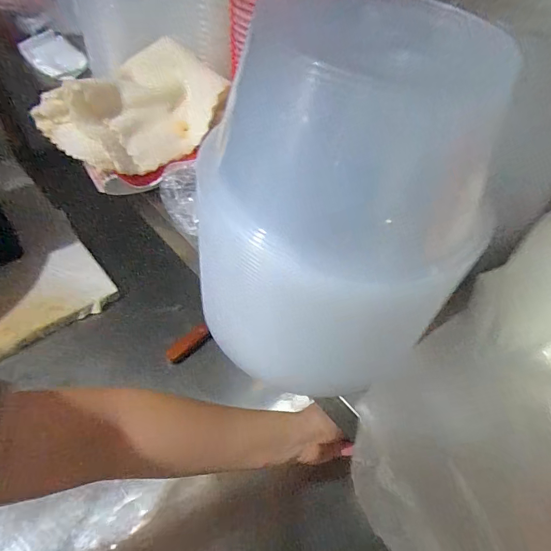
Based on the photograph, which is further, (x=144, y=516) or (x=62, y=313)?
(x=62, y=313)

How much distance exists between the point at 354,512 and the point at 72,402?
0.379 meters

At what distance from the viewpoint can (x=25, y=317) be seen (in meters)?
0.634

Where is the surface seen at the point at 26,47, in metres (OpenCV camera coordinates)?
(-0.319, -0.292, 0.515)

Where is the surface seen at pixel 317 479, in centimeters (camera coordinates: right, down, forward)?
(5.5, 26.5, 52.4)

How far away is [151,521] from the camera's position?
1.652ft

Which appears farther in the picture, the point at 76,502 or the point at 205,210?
the point at 76,502

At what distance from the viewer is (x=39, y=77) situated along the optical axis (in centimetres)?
51.5

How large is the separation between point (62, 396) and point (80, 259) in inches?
17.59

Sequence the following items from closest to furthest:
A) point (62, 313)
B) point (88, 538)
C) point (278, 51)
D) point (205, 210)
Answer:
1. point (278, 51)
2. point (205, 210)
3. point (88, 538)
4. point (62, 313)

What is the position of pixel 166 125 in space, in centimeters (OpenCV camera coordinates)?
(-10.6, -14.5, 39.1)

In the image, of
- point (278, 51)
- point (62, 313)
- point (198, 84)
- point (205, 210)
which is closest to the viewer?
point (278, 51)

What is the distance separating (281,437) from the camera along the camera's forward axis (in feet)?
1.376

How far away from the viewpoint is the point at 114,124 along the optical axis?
0.380 m

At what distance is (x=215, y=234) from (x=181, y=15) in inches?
12.78

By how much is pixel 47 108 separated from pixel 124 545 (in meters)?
0.497

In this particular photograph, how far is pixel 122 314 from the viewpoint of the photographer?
2.212 ft

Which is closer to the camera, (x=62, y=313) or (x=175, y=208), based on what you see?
(x=175, y=208)

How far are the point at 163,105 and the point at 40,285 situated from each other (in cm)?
43.0

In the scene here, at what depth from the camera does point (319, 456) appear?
43.5 centimetres

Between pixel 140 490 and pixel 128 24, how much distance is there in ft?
2.077

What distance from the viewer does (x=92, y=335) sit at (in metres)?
0.651

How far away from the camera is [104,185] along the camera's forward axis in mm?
352
